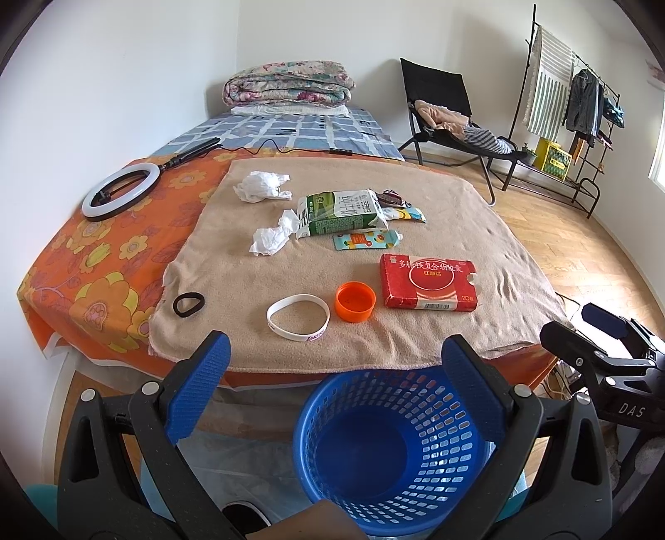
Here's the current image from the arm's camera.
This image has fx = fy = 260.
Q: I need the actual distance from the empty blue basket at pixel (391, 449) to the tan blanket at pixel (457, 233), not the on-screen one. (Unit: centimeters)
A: I get 45.8 cm.
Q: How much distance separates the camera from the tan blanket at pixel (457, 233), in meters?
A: I'd say 0.457 m.
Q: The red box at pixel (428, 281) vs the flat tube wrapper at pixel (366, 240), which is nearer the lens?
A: It looks like the red box is nearer.
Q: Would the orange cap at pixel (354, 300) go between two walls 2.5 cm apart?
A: no
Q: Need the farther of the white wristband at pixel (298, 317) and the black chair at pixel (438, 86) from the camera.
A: The black chair sits farther back.
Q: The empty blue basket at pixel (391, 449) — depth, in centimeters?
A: Looks like 41.1 cm.
